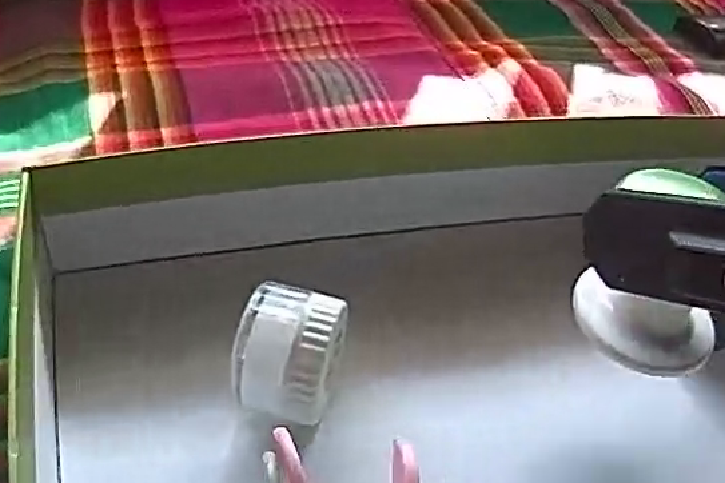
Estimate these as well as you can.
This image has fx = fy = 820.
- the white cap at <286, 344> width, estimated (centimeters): 2.1
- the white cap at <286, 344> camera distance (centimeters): 15.8
